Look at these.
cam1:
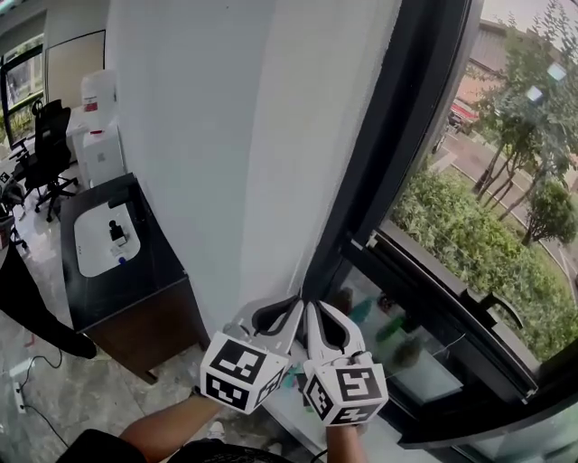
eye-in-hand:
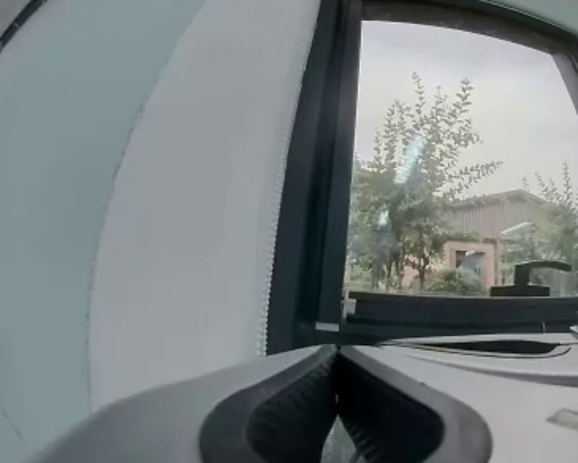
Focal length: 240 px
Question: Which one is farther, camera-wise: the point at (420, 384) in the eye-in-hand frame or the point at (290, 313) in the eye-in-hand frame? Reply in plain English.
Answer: Between the point at (420, 384) in the eye-in-hand frame and the point at (290, 313) in the eye-in-hand frame, the object deeper in the scene is the point at (290, 313) in the eye-in-hand frame.

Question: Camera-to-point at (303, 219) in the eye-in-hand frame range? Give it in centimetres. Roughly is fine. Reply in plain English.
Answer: In camera coordinates, the point at (303, 219) in the eye-in-hand frame has a depth of 31 cm.

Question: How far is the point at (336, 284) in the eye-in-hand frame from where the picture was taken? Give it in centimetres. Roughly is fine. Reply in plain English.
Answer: The estimated depth of the point at (336, 284) in the eye-in-hand frame from the camera is 31 cm.

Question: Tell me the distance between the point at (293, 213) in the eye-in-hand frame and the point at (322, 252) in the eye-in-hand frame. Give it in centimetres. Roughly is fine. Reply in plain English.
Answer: In the real scene, the point at (293, 213) in the eye-in-hand frame and the point at (322, 252) in the eye-in-hand frame are separated by 7 cm, point to point.

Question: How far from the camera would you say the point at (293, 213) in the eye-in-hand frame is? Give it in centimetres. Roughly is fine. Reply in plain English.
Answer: The distance from the camera to the point at (293, 213) in the eye-in-hand frame comes out to 31 cm.

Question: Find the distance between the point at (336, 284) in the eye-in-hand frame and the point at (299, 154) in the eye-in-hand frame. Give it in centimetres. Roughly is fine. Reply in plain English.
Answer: The point at (336, 284) in the eye-in-hand frame and the point at (299, 154) in the eye-in-hand frame are 19 cm apart.

